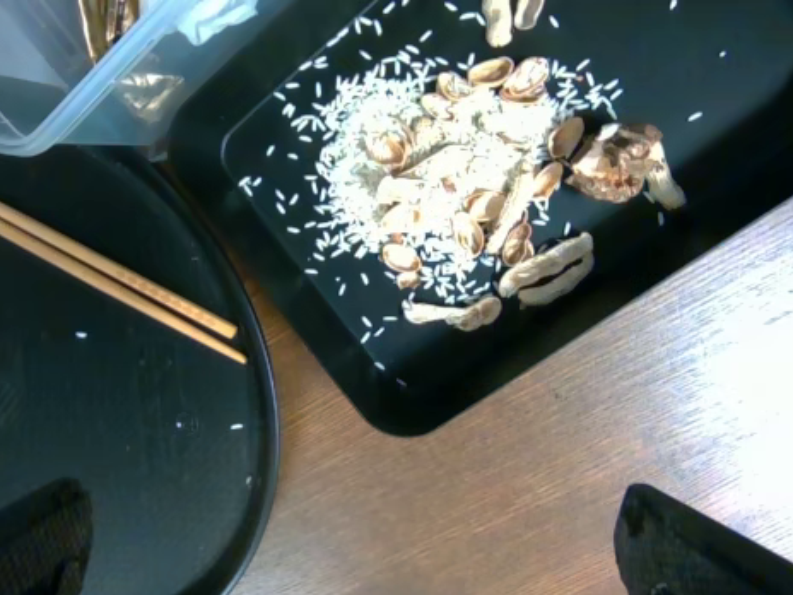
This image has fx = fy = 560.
Question: hmm, the black tray near x=118, y=409... left of my hand or right?
Answer: Left

Question: Please report the distance between the lens and the black tray near x=118, y=409. (Unit: millimetres)
Answer: 329 mm

